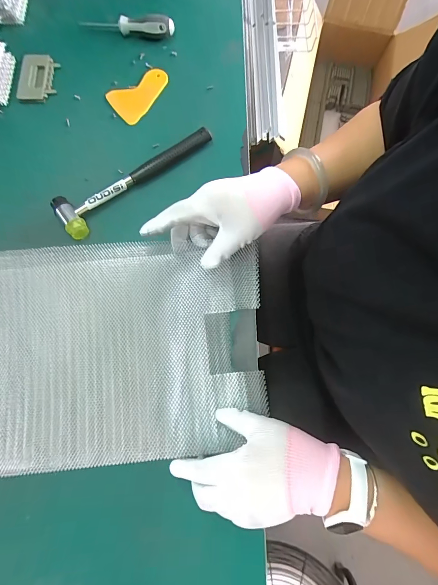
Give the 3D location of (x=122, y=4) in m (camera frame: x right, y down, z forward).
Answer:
(-0.166, -0.496, 0.523)

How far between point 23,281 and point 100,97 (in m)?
0.314

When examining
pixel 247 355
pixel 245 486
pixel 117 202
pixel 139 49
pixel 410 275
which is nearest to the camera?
pixel 410 275

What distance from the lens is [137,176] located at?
42.3 cm

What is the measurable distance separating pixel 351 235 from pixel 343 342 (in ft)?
0.332

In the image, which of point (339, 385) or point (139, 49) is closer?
point (339, 385)

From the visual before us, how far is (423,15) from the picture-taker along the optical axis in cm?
169.1

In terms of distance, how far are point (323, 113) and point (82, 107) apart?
0.999m

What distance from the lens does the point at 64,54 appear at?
1.598ft

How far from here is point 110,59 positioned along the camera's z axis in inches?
19.10

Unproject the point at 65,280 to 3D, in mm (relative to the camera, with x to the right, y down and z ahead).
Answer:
(-186, -14, 368)

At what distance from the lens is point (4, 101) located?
45.8 centimetres

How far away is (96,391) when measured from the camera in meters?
0.369

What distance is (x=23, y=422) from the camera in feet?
1.155

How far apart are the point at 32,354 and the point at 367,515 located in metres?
0.389

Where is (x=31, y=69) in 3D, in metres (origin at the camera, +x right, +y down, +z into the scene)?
(-0.291, -0.345, 0.471)

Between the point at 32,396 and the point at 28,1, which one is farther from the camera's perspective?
the point at 28,1

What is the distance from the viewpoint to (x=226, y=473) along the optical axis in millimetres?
284

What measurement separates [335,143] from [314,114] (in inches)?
37.55

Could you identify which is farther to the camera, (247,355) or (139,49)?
(139,49)

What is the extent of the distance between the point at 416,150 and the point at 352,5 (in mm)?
1151

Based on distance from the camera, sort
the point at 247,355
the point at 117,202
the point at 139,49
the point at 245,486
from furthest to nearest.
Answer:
the point at 139,49 > the point at 117,202 > the point at 247,355 > the point at 245,486

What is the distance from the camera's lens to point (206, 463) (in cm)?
30.0
